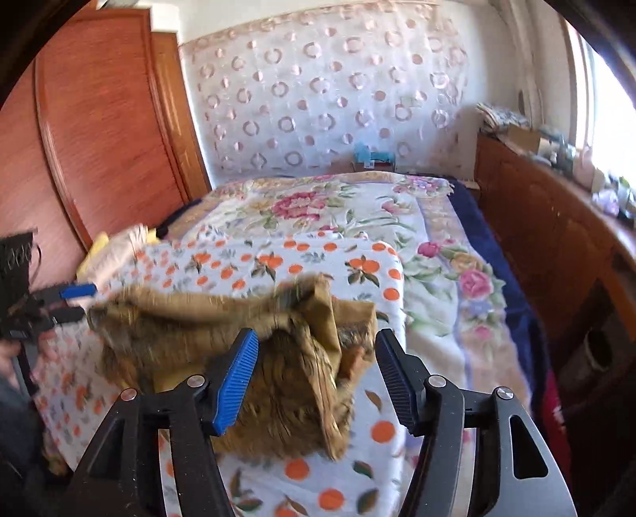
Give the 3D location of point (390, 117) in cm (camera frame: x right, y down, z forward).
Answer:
(56.6, -117.9, 156.2)

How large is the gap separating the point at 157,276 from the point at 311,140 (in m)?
1.802

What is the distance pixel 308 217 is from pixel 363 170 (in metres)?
0.982

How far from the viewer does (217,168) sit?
2068mm

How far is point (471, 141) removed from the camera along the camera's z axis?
1479 millimetres

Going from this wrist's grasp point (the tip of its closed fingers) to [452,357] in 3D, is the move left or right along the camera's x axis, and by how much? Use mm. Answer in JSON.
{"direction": "right", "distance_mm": 288}

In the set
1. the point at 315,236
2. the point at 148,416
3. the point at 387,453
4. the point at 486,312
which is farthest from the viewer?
the point at 486,312

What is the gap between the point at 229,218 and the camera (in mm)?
1062

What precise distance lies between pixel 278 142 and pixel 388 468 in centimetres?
214.1

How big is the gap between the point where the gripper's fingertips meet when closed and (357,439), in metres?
0.119

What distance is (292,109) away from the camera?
165.3 cm

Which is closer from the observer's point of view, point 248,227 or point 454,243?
point 454,243

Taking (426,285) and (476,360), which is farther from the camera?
(426,285)

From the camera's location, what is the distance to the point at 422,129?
154.0 centimetres

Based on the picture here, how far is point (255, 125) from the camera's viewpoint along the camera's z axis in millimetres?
1774

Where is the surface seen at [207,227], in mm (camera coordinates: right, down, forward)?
(-468, -195, 988)

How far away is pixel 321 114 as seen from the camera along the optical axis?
5.425 ft

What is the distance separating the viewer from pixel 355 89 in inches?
58.09

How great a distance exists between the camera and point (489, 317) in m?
0.506

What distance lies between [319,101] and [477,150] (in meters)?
1.298

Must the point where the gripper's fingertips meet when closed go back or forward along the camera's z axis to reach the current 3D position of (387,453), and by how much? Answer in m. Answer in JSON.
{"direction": "forward", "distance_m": 0.031}

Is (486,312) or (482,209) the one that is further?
(482,209)

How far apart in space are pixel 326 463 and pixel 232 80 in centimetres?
230.9

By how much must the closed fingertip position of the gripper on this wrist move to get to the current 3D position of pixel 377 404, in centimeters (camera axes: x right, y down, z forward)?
(5.4, 8.2, 6.6)

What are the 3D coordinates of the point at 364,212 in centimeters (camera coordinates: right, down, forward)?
(19.8, -24.4, 97.4)

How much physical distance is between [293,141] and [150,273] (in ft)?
5.901

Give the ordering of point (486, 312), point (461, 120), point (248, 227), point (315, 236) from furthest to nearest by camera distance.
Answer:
point (461, 120) → point (248, 227) → point (486, 312) → point (315, 236)
